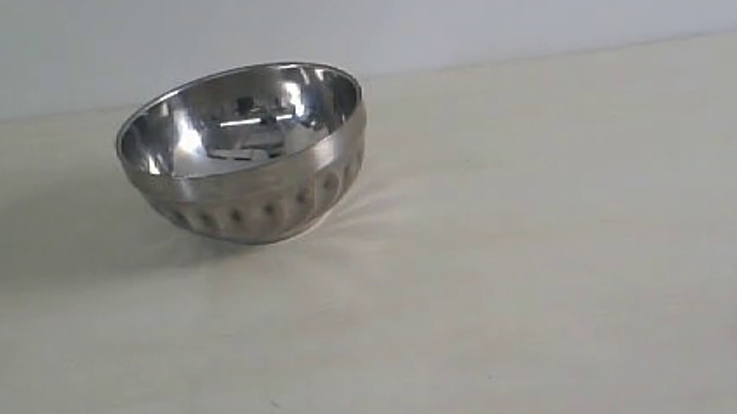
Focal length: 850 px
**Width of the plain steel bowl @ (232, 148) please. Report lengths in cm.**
12.0

